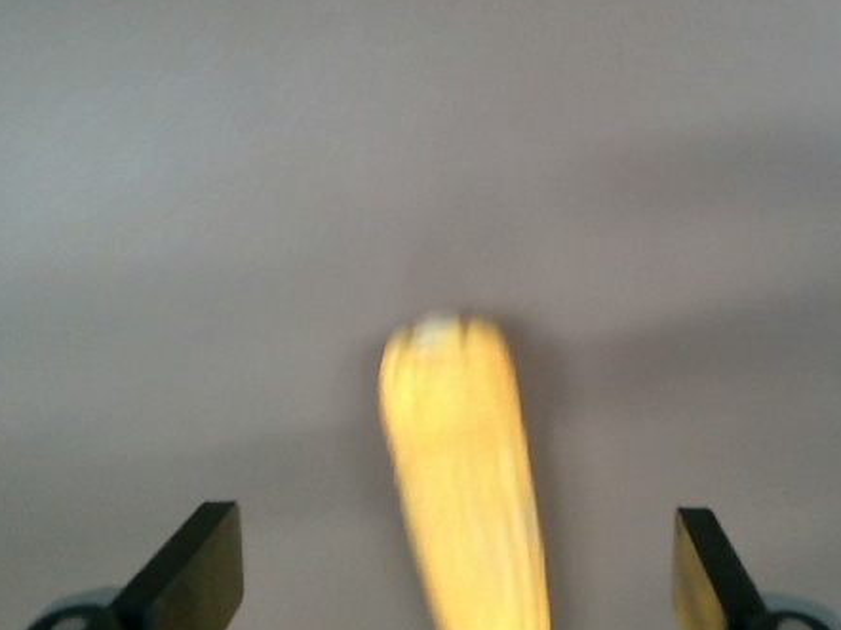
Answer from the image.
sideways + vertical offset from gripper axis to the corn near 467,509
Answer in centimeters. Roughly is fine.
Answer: The gripper should go 1 centimeter left and 5 centimeters down.
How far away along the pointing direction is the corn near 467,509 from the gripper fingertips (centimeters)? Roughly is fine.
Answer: About 10 centimeters, forward only.
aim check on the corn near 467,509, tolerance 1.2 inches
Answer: no
